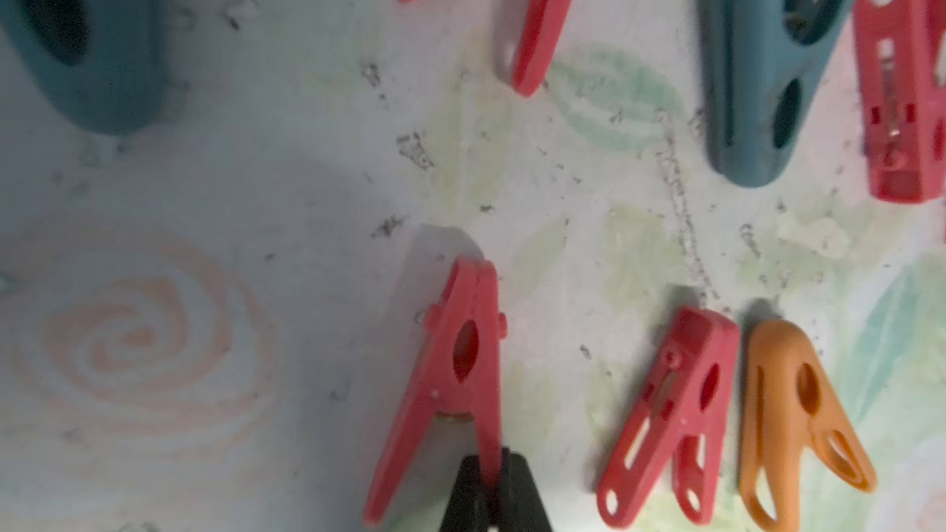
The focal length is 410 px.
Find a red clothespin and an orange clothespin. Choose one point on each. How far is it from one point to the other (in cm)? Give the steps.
Red clothespin: pixel (676, 424), depth ≈ 9.6 cm
Orange clothespin: pixel (793, 414), depth ≈ 10.4 cm
Offset in the image plane ≈ 3.3 cm
Depth offset = 10.4 - 9.6 = 0.8 cm
Straight-line distance = √(offset in the image plane² + depth offset²) = √(3.3² + 0.8²) = 3.4 cm
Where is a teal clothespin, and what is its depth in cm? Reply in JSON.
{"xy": [773, 30], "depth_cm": 7.9}
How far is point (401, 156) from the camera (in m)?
0.079
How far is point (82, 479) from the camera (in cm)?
7.6
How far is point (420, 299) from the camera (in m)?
0.085
